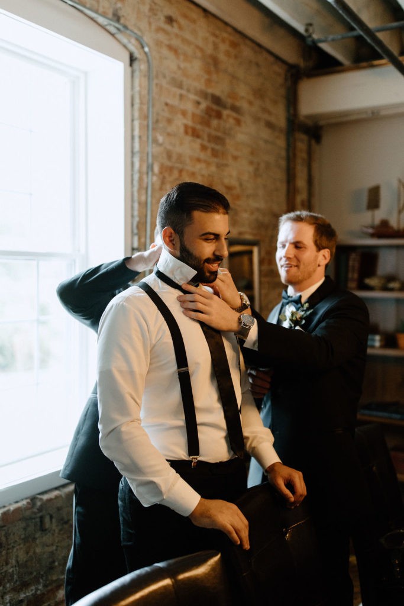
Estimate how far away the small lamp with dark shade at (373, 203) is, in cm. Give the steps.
Endpoints: (374, 185), (372, 226)
Physical span ≈ 35.9 cm
Apparent span = √((374 - 372)² + (226 - 185)²) = 41 px
Focal length ≈ 550 px
Depth = focal length · physical span / apparent span = 550 · 35.9 / 41 = 481.6 cm
